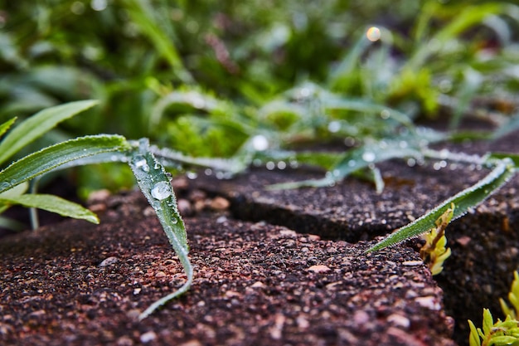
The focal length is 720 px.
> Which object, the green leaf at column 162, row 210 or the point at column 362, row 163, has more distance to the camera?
point at column 362, row 163
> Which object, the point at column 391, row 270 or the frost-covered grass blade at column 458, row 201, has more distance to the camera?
frost-covered grass blade at column 458, row 201
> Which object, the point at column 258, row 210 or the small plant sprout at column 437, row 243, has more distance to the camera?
point at column 258, row 210
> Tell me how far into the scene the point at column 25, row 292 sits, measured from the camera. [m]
0.190
